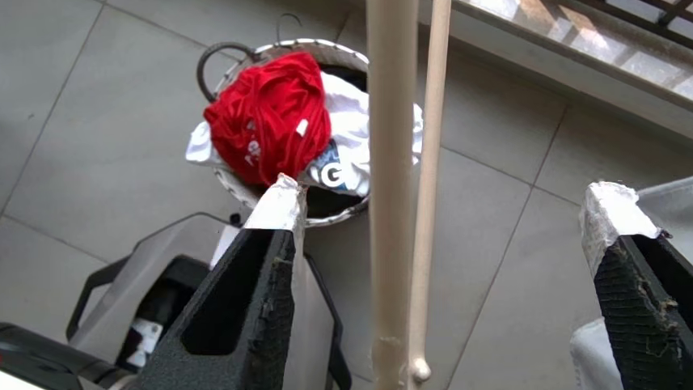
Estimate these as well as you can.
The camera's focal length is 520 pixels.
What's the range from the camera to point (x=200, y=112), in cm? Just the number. 145
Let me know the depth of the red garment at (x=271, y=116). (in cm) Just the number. 97
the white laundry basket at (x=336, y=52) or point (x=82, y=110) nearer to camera white laundry basket at (x=336, y=52)
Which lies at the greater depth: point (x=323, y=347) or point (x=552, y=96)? point (x=552, y=96)
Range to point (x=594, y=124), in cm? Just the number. 127
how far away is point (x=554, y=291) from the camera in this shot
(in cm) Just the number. 127
